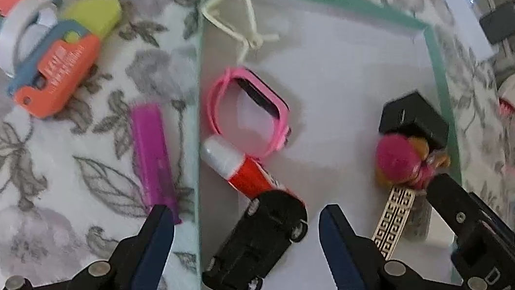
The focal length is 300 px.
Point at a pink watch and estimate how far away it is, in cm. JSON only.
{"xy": [244, 77], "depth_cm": 19.9}
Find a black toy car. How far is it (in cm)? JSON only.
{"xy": [274, 220], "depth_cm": 16.3}
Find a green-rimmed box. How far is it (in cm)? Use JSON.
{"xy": [344, 56], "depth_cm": 24.8}
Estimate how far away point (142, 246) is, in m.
0.085
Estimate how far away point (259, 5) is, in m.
0.238
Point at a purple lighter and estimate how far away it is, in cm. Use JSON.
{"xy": [152, 156], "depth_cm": 18.6}
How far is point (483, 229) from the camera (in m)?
0.083
